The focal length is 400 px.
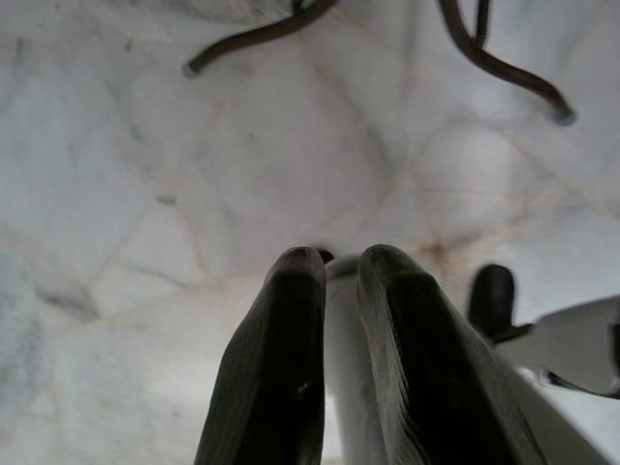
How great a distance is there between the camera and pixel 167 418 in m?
0.672

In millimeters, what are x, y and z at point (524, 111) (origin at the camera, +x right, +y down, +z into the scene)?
(351, -202, 657)

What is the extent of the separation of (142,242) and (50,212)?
0.176m

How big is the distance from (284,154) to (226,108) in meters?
0.129

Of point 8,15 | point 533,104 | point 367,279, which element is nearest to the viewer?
point 367,279

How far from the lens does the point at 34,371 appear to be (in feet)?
2.233

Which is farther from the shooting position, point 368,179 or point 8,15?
point 8,15

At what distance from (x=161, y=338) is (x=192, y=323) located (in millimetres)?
61

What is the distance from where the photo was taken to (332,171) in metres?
0.665

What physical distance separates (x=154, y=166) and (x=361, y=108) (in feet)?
1.208

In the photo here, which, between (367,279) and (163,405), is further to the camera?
(163,405)

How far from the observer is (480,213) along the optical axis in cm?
65.7

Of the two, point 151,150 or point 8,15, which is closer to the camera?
point 151,150

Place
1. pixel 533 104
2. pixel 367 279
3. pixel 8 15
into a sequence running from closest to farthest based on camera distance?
1. pixel 367 279
2. pixel 533 104
3. pixel 8 15

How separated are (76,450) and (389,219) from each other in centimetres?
67.2

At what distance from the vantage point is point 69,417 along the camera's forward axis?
2.225ft

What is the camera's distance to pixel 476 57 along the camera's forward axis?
519 millimetres

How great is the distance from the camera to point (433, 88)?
0.662 m

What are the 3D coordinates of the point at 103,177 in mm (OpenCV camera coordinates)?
(-369, -95, 682)

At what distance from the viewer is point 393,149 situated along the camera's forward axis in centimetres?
66.3

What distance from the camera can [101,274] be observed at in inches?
26.68

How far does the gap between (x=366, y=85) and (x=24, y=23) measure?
2.186 ft

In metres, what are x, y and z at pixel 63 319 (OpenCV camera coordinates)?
(-0.437, 0.152, 0.680)
